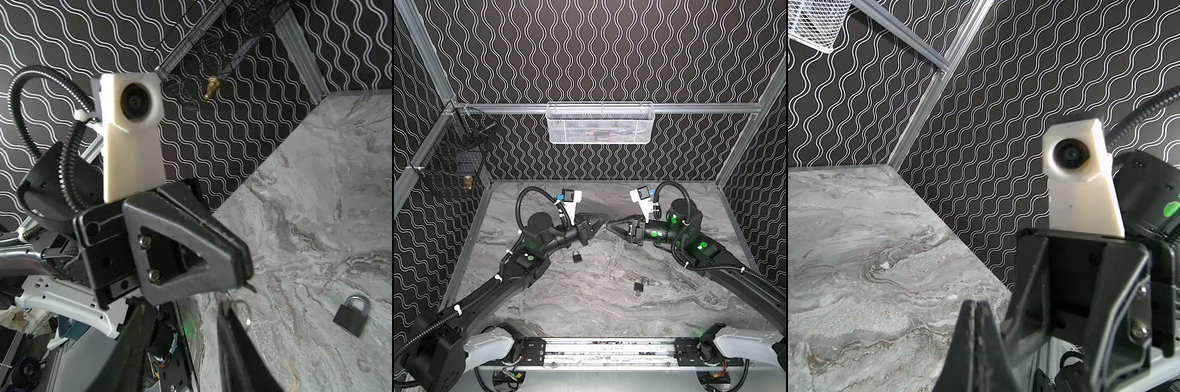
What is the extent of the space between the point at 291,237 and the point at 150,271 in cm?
41.7

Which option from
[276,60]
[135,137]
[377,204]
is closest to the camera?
[135,137]

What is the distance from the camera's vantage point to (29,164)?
1.789ft

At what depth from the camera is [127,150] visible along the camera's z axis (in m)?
0.143

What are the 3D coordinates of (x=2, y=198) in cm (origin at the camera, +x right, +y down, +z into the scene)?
(-51.6, 0.6, 55.2)

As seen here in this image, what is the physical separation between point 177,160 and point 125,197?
55.3 cm

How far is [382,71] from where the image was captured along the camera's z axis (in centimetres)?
55.6

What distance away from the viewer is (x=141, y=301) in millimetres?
453

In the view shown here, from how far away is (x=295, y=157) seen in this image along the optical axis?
2.026 ft

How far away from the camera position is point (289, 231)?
0.490 metres

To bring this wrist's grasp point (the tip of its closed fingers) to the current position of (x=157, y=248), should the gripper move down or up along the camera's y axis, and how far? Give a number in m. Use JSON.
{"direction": "up", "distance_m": 0.019}

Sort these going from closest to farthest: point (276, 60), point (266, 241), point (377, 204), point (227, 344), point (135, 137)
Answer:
point (227, 344) → point (135, 137) → point (377, 204) → point (266, 241) → point (276, 60)

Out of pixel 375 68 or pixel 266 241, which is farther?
pixel 375 68

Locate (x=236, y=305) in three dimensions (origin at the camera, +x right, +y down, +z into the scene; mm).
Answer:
(81, 213, 469)

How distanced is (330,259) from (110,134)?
42.0cm

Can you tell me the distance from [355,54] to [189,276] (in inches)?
28.56

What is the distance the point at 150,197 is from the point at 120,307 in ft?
1.254

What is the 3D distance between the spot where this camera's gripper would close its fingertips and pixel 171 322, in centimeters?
50.8

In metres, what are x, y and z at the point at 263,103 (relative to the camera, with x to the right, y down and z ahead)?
(0.214, -0.279, 0.710)

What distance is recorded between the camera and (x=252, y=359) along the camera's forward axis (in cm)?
6.6

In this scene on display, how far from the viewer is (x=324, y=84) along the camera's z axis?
0.717 metres

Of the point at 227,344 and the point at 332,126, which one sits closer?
the point at 227,344

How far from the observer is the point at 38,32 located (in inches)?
18.27

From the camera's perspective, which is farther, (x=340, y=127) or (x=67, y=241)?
(x=340, y=127)

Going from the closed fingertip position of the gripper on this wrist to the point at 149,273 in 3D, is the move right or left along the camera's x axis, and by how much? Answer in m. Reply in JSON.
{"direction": "left", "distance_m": 0.021}

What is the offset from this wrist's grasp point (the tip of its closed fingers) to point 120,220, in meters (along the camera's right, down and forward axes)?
(-0.042, -0.034, 0.041)

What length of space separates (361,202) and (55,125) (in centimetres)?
69.8
